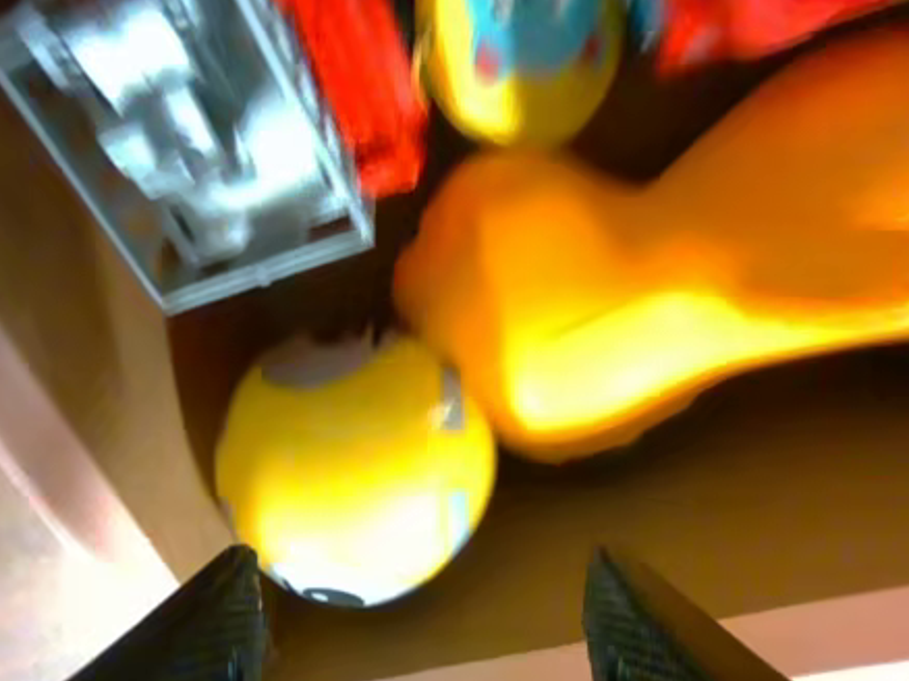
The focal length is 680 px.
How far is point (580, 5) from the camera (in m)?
0.142
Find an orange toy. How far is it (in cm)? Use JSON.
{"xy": [868, 216], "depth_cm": 11.3}
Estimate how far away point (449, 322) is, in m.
0.135
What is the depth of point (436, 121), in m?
0.151
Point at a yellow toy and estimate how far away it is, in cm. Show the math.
Position in the image: (355, 455)
Opposite edges: (240, 539), (462, 390)
Span in the image = sqrt((462 - 240)**2 + (539 - 390)**2) = 267 px
True span ~ 5.3 cm
Depth = focal length * true span / span in the image = 680 * 5.3 / 267 = 13.5 cm
